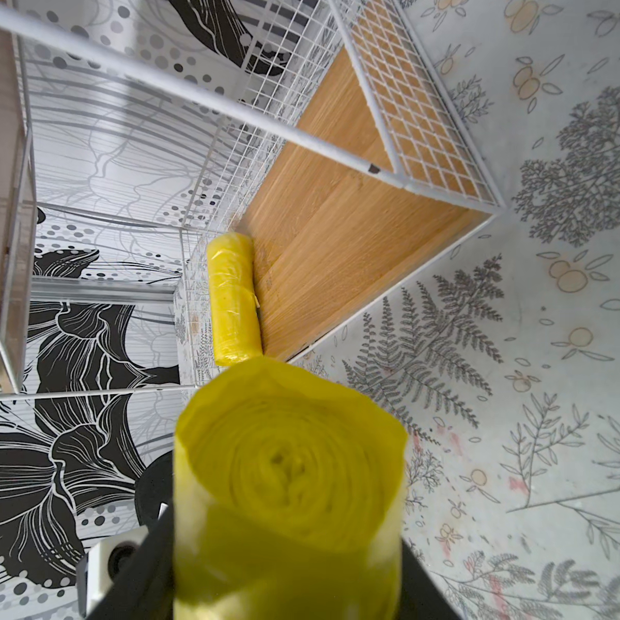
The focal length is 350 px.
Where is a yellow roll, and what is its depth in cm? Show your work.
Pixel: (230, 250)
Edges: (210, 301), (254, 297)
Apparent size = √((254 - 210)² + (301 - 297)²) = 44 px
True size ≈ 5.0 cm
Distance = focal length · true size / apparent size = 350 · 5.0 / 44 = 39.8 cm
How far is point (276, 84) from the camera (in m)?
0.399
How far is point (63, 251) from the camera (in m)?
0.651
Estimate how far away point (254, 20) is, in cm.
37.5
